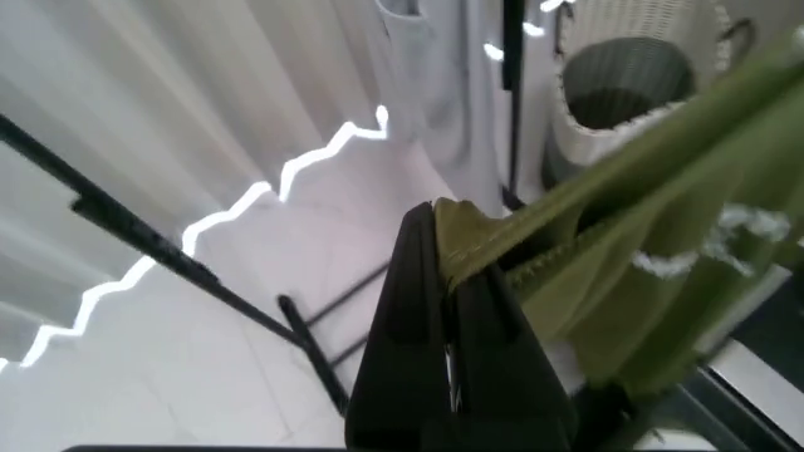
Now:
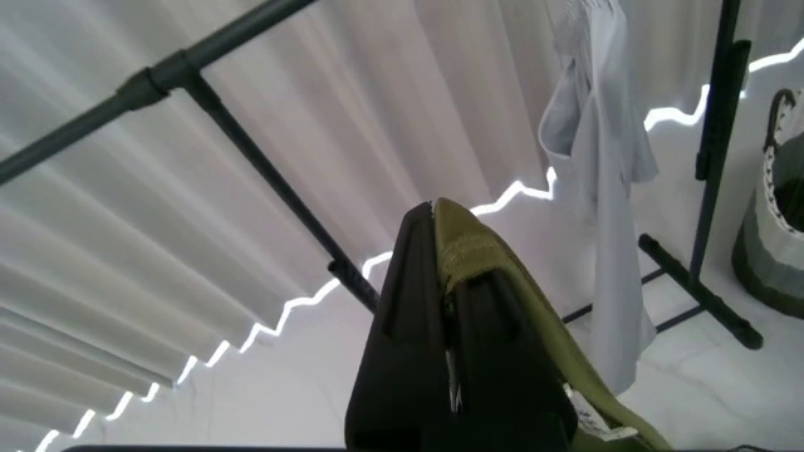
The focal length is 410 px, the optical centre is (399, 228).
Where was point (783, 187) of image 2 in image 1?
[572, 106]
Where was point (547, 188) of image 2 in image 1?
[379, 128]
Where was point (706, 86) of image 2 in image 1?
hidden
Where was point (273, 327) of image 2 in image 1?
[68, 325]
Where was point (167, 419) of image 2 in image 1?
out of view
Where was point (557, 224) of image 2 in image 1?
[390, 162]
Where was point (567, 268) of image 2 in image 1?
[403, 204]
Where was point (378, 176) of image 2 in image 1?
[181, 121]
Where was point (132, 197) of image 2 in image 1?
out of view
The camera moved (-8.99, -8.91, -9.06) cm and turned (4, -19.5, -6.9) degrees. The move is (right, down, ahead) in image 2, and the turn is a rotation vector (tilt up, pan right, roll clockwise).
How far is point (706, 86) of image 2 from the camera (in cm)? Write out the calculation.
Match in image 1: hidden, so can't triangulate
Estimated depth ≈ 141.1 cm
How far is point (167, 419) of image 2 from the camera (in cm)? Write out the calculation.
Match in image 1: out of view, so can't triangulate
Estimated depth ≈ 161.9 cm
